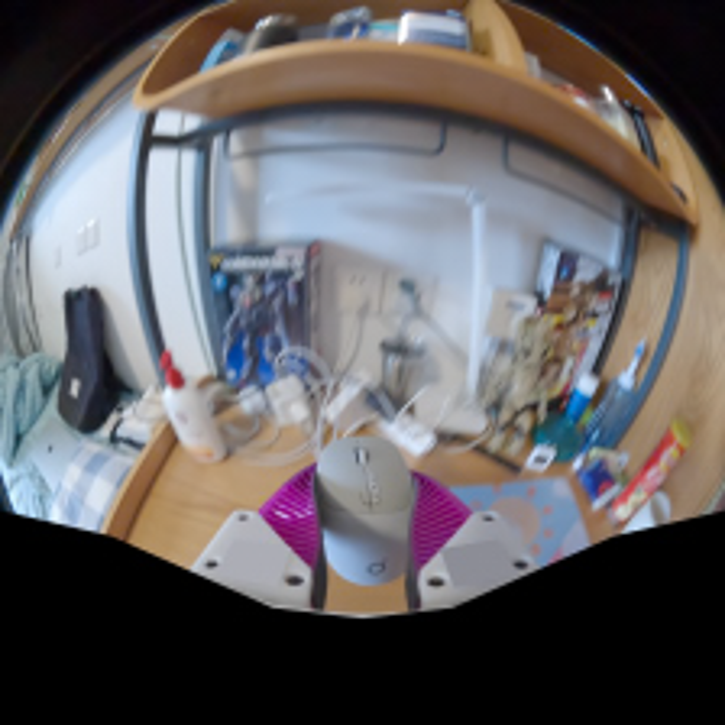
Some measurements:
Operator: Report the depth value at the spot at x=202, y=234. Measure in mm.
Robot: 421 millimeters.
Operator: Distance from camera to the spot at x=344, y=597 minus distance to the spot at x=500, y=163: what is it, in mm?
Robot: -108 millimeters.
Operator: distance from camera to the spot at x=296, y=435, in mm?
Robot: 478 millimeters.
